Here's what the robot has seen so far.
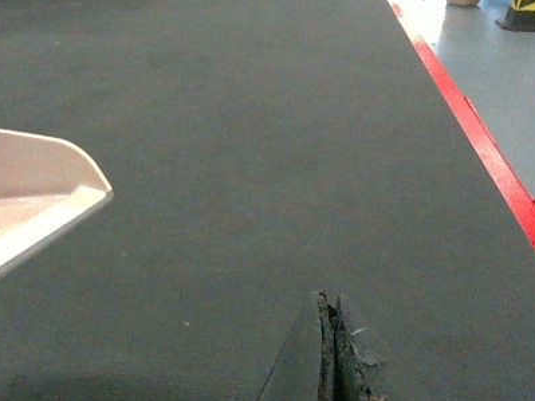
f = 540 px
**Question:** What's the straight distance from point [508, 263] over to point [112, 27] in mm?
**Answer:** 893 millimetres

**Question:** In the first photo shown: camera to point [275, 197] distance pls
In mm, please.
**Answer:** 533 millimetres

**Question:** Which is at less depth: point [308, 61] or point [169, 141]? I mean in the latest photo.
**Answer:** point [169, 141]

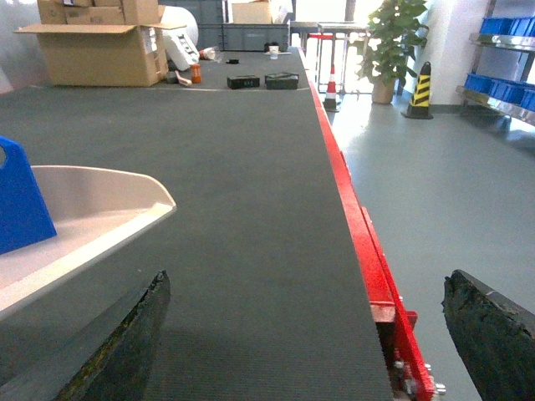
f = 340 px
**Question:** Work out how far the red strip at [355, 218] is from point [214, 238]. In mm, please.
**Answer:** 232 millimetres

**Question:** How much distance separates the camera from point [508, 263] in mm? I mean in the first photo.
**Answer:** 447 millimetres

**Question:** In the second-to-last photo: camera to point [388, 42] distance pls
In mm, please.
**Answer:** 972 millimetres

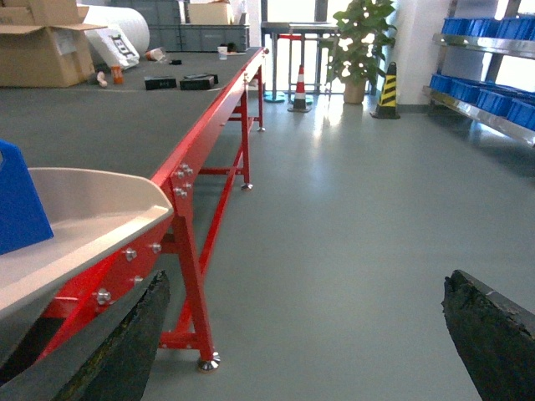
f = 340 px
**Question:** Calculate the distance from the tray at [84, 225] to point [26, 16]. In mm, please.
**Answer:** 1617 millimetres

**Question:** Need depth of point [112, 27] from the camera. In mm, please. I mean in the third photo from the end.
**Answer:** 1056 millimetres

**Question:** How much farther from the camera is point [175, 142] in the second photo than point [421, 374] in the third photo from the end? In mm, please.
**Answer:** 519 millimetres

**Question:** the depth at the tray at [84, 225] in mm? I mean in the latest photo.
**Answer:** 298 millimetres

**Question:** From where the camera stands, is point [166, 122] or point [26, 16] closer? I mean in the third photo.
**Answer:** point [166, 122]

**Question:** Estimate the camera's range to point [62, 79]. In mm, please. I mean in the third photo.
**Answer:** 1490 millimetres

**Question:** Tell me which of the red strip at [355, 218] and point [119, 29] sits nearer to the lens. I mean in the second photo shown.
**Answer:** the red strip at [355, 218]

